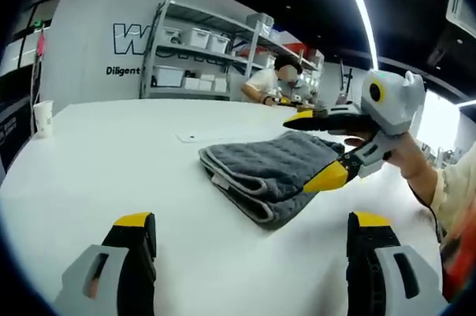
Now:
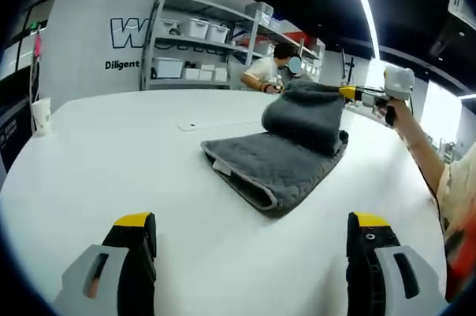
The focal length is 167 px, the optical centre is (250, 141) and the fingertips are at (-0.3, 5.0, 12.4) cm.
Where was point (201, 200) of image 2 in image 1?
[200, 211]
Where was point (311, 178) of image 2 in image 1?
[307, 192]
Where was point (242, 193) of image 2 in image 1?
[240, 206]
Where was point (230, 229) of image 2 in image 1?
[228, 240]
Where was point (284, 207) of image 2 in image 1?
[280, 219]
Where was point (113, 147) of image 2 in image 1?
[114, 155]
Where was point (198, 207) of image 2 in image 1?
[197, 218]
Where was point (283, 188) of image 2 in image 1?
[279, 202]
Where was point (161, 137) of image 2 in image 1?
[161, 147]
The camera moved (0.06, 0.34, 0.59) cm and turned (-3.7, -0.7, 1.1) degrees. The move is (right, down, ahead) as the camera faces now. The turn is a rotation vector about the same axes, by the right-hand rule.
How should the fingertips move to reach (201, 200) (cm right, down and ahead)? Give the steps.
In image 1: (200, 211)
Lens distortion: small
Without the rotation = (200, 211) rotated by (3.7, 0.7, -1.1) degrees = (205, 199)
Parallax in x = 205 - 201 = 4 px, too small to triangulate
Depth by eye ≈ 16.9 cm
Right of the camera ≈ -5.3 cm
Down from the camera ≈ 6.4 cm
From the fingertips = (right, down, depth) - fingertips = (-5.3, 6.4, 16.9) - (-0.3, 5.0, 12.4) = (-5.0, 1.4, 4.5) cm
If I closed now, would that point be between the fingertips? no
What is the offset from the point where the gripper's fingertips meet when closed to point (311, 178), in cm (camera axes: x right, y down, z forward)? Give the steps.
In image 1: (307, 192)
Lens distortion: small
Without the rotation = (307, 192) rotated by (3.7, 0.7, -1.1) degrees = (309, 180)
Parallax in x = 309 - 311 = -2 px, too small to triangulate
Depth by eye ≈ 22.6 cm
Right of the camera ≈ 8.9 cm
Down from the camera ≈ 5.3 cm
From the fingertips = (right, down, depth) - fingertips = (8.9, 5.3, 22.6) - (-0.3, 5.0, 12.4) = (9.2, 0.3, 10.2) cm
If I closed now, would that point be between the fingertips? no
